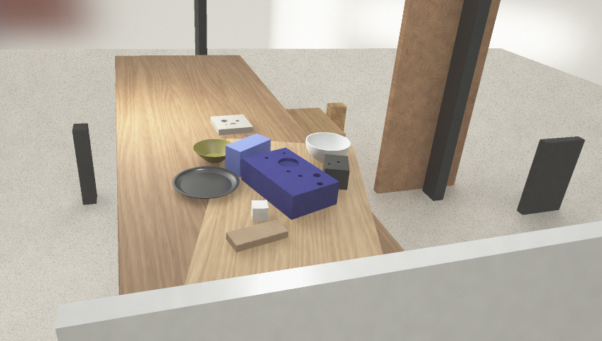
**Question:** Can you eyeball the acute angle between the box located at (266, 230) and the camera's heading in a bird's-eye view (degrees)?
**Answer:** 56°

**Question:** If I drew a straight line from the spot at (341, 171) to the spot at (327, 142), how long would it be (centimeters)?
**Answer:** 20 cm

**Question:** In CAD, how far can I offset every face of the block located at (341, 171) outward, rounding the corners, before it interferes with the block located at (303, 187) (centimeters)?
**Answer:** 2 cm

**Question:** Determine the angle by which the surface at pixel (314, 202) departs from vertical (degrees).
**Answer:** 0°

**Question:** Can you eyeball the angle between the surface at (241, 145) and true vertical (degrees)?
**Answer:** 90°

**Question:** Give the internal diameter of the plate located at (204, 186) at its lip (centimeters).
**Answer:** 13 cm

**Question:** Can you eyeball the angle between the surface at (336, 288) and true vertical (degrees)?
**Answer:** 0°

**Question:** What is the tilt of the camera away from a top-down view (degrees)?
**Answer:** 63°

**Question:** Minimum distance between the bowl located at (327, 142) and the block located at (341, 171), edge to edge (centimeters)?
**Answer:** 2 cm

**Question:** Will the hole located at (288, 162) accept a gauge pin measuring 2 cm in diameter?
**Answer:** Yes

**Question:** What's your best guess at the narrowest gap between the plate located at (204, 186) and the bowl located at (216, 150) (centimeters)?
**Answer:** 2 cm

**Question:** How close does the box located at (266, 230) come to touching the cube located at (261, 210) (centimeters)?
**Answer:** 2 cm

